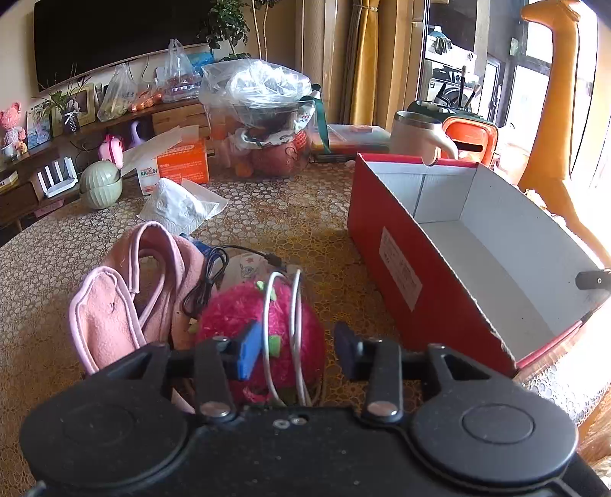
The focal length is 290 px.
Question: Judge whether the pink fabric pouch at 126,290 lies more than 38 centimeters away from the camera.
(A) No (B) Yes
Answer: A

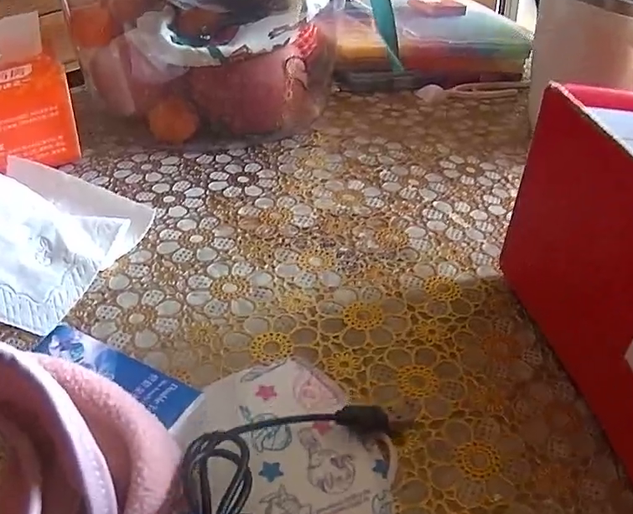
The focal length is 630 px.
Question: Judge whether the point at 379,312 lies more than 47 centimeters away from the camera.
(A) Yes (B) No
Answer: B

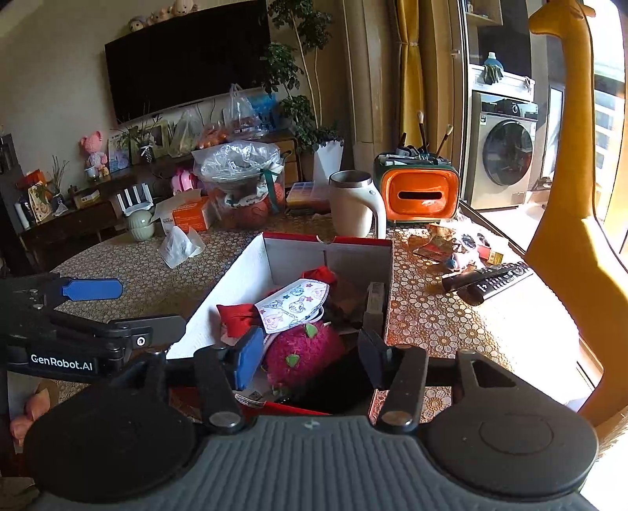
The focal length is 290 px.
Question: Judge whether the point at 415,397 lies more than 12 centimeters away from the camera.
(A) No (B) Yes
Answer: A

